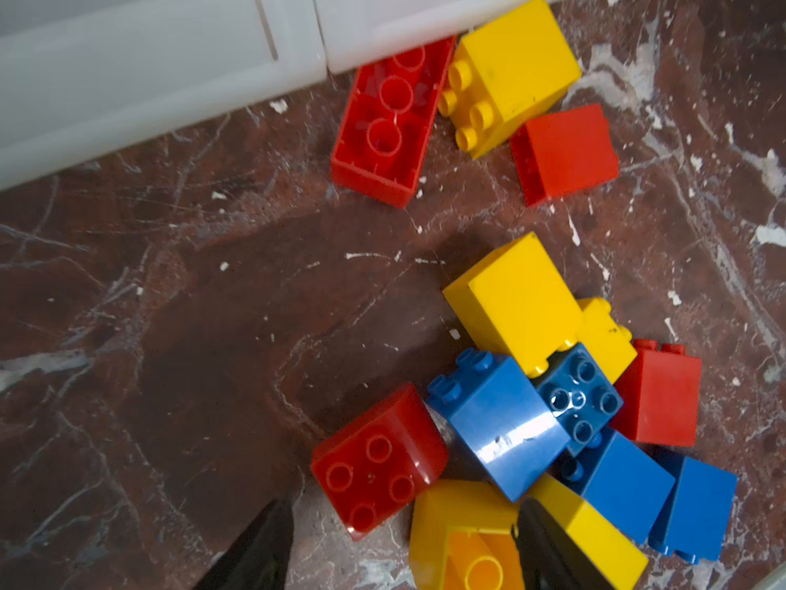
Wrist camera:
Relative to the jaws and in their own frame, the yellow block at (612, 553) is 6.8 cm to the right, 2.8 cm down and 0.8 cm forward.
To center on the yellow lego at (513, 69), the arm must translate right.
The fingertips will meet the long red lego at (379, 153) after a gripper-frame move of 0.9 cm to the left, 7.9 cm up and 7.9 cm forward.
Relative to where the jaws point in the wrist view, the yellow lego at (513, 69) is 10.4 cm up.
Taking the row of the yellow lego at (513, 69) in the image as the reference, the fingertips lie below it.
